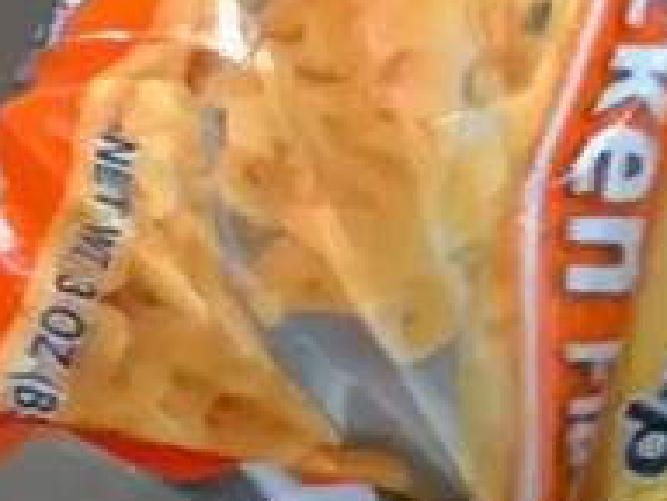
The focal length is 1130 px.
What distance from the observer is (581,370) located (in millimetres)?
100

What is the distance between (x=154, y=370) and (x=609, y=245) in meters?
0.04

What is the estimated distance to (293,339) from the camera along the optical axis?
10.2 centimetres

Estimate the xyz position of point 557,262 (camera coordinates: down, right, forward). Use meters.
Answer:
(0.001, 0.020, 0.100)

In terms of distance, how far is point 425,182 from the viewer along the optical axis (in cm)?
10.2

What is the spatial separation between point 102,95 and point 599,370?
51mm

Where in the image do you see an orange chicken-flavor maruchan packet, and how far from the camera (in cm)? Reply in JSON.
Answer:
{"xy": [449, 172], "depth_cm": 10.1}

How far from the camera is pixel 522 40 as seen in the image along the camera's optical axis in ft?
0.33

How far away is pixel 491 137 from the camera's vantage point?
0.331 ft

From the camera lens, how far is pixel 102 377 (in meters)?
0.10

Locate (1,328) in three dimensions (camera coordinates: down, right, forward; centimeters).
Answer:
(0.7, -3.0, 10.6)

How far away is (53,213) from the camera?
105mm

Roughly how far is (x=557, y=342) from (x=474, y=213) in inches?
0.54

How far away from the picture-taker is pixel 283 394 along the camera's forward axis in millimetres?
102
